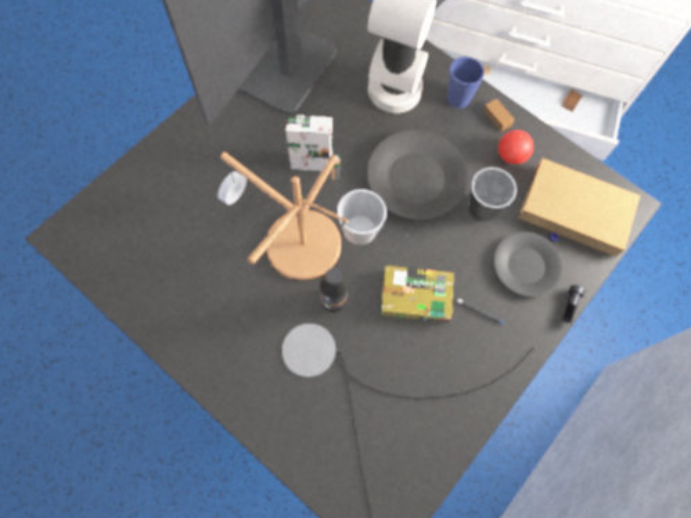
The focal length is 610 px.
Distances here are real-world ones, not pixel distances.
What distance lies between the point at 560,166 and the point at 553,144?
0.09 metres

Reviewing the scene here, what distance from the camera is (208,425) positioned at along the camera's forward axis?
2034 millimetres

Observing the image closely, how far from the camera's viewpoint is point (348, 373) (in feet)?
3.85

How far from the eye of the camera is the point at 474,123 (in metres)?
1.38

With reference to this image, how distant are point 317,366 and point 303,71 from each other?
0.68 m

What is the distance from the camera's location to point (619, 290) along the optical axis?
221.9cm

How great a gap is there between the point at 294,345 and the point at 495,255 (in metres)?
0.45

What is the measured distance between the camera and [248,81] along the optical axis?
4.575ft

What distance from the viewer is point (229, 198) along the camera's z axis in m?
1.20

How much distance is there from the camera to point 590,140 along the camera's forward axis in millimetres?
2155

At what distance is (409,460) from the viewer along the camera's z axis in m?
1.12

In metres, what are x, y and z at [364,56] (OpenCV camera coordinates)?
(0.046, -0.483, 1.438)

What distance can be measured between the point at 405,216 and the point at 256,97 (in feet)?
1.45

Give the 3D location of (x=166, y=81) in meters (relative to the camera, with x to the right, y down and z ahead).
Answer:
(-0.729, -0.728, 2.503)

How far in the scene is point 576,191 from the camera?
1276 millimetres

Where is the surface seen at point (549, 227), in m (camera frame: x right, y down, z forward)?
(0.433, -0.066, 1.279)
